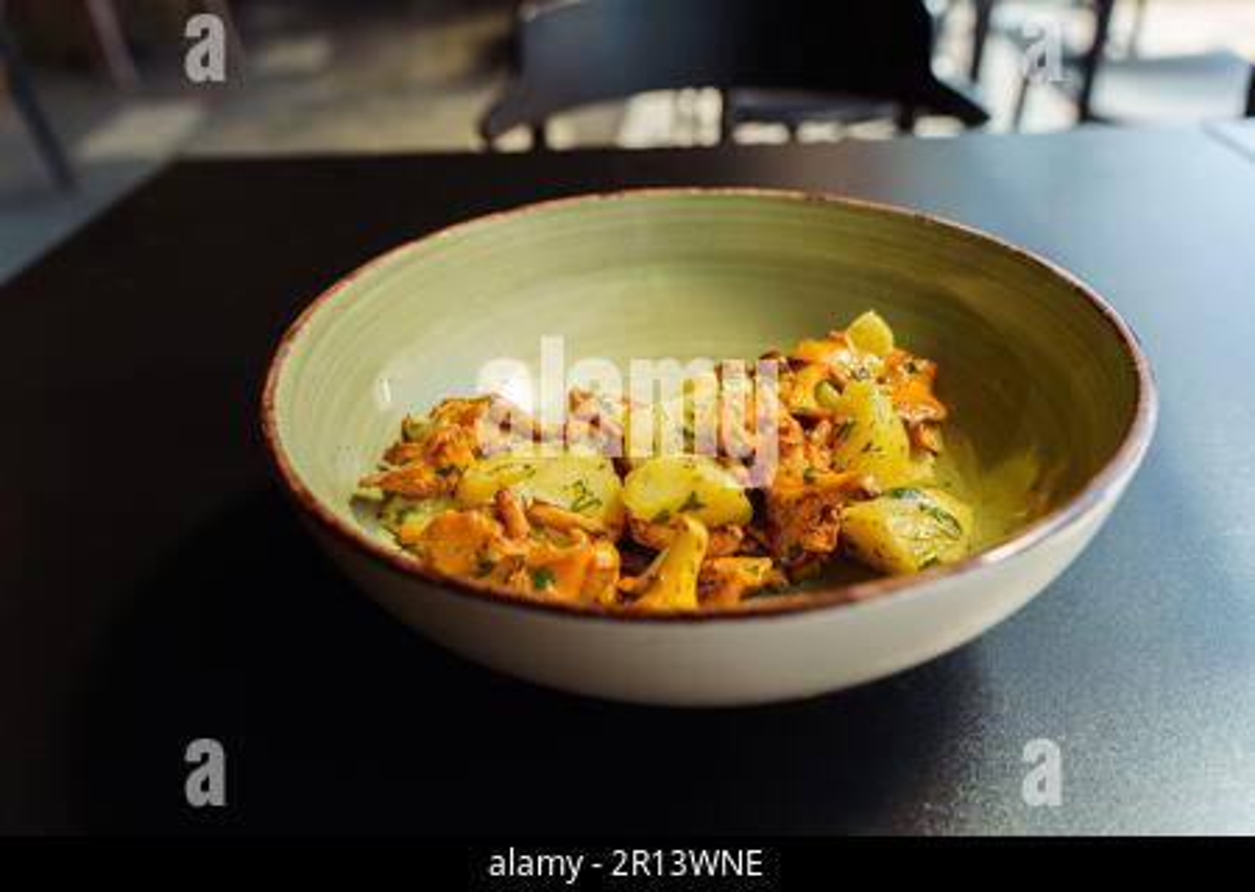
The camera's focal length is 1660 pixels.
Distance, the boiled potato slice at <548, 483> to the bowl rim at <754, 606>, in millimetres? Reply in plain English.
The distance of the boiled potato slice at <548, 483> from the bowl rim at <754, 606> is about 122 millimetres.

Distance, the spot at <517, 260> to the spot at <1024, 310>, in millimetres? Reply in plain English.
The distance of the spot at <517, 260> from the spot at <1024, 310> is about 173 millimetres.

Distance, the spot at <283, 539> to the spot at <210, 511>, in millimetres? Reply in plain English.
The distance of the spot at <283, 539> from the spot at <210, 511> is about 31 millimetres.

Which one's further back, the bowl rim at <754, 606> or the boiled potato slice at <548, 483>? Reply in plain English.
Between the bowl rim at <754, 606> and the boiled potato slice at <548, 483>, the one lying at greater depth is the boiled potato slice.

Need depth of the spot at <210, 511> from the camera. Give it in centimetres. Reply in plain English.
The z-distance from the camera to the spot at <210, 511> is 53.1 centimetres.

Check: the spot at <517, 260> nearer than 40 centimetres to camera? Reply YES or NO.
NO

